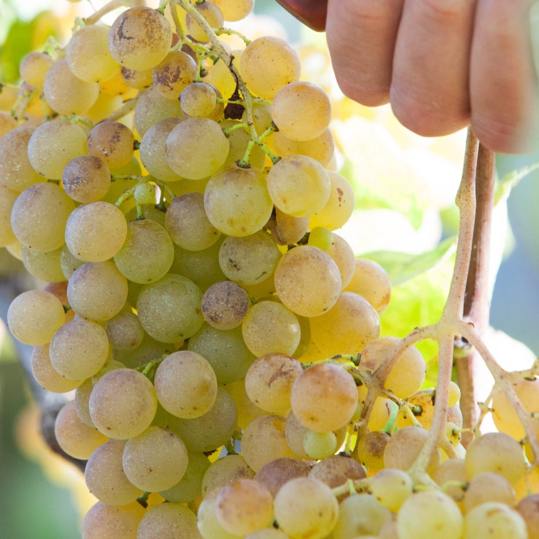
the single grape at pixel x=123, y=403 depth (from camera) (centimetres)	27.0
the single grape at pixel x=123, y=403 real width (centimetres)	1.6
